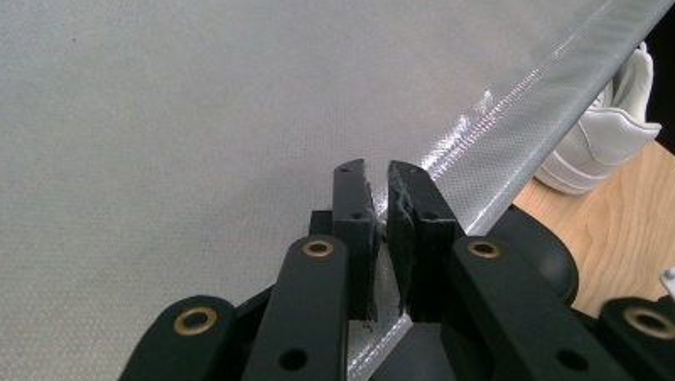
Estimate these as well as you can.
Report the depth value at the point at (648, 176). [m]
About 0.430 m.
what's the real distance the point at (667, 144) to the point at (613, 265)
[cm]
About 25.0 cm.
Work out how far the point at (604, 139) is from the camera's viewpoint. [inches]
About 12.6 in.
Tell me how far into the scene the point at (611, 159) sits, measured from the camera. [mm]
About 330 mm.
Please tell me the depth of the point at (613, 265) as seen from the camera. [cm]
About 36.3 cm.
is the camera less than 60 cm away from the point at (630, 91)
Yes.
